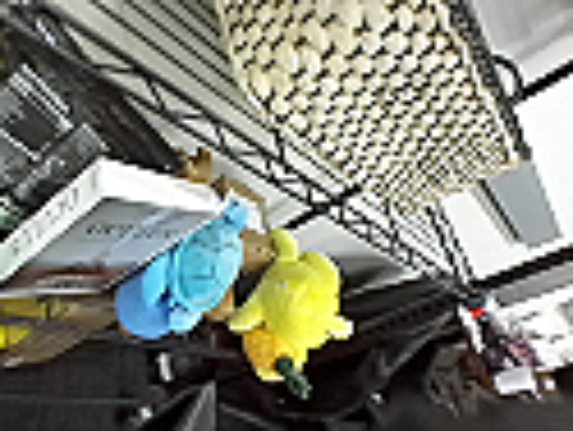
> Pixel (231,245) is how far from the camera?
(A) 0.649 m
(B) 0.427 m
A
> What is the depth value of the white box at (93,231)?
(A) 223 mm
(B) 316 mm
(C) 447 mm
C
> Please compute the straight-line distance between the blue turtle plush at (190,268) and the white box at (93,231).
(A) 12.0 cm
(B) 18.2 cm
B
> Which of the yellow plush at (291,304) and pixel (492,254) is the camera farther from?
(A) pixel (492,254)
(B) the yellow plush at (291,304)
A
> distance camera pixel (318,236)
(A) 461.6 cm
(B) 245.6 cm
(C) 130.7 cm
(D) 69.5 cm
C
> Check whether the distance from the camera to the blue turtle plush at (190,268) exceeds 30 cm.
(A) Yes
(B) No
A
